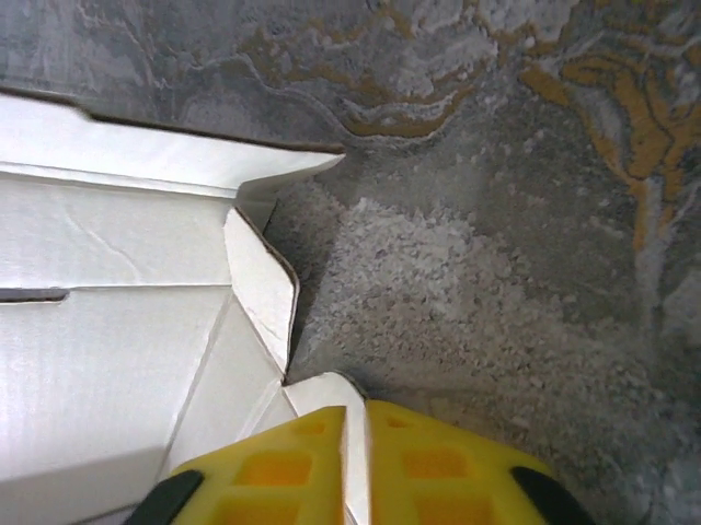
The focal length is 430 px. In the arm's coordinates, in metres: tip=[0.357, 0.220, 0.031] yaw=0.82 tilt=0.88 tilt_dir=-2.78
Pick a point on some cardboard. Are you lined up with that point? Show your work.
Cardboard: at (147, 300)
Where the gripper would land, going straight down: (399, 405)
Offset right in the image ≈ -0.056 m
Offset up in the image ≈ 0.025 m
Image right, in the arm's axes = (cos(yaw), sin(yaw)) = (cos(0.82), sin(0.82)) = (0.682, 0.731)
Image up, in the arm's axes = (-sin(yaw), cos(yaw)) = (-0.731, 0.682)
Move = offset right × image right + offset up × image up = -0.056 × (0.682, 0.731) + 0.025 × (-0.731, 0.682) = (-0.056, -0.024) m
New position = tip + move = (0.357, 0.220) + (-0.056, -0.024) = (0.301, 0.196) m
Length of the move = √((-0.056)² + (-0.024)²) = 0.061 m
Lined up (within 0.02 m)? 0.061 ≥ 0.02, so no
